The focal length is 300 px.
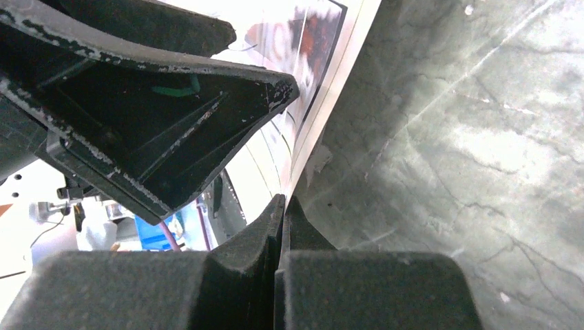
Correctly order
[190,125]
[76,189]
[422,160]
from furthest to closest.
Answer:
1. [76,189]
2. [190,125]
3. [422,160]

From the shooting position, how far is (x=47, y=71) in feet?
0.260

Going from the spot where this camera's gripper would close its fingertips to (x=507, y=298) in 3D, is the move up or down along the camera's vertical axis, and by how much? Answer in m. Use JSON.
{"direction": "down", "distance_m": 0.017}

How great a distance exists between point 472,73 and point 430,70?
0.013 metres

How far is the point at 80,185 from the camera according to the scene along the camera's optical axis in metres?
0.317

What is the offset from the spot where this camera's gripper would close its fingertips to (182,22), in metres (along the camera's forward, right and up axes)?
(0.027, -0.063, 0.103)

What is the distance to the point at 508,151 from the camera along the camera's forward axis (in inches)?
2.85

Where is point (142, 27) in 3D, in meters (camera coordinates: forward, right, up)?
(0.167, -0.087, 0.077)

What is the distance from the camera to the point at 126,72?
9.5 centimetres

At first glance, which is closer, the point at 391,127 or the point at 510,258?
the point at 510,258

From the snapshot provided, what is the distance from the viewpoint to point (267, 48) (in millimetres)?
175

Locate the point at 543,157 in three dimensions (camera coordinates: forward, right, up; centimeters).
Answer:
(6.6, 5.5, 0.1)

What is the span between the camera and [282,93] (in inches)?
5.34

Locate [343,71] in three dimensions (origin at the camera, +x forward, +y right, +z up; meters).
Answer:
(0.111, 0.017, 0.034)

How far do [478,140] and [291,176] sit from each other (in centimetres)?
8.4

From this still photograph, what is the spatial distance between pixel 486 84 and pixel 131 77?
0.104m

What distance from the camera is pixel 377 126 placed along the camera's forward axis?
11.1cm

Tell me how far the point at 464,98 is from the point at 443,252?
4.7 cm

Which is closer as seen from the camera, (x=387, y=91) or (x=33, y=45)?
(x=33, y=45)

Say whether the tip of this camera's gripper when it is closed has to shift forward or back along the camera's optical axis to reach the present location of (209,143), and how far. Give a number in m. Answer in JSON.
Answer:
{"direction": "back", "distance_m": 0.022}

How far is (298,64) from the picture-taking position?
5.70 inches

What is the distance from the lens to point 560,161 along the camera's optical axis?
64 millimetres

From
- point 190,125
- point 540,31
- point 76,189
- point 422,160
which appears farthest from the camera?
point 76,189

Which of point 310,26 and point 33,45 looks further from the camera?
point 310,26

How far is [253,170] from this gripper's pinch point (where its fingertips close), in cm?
9.6

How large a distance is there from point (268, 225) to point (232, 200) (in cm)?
22.1

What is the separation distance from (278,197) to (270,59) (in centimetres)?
8.6
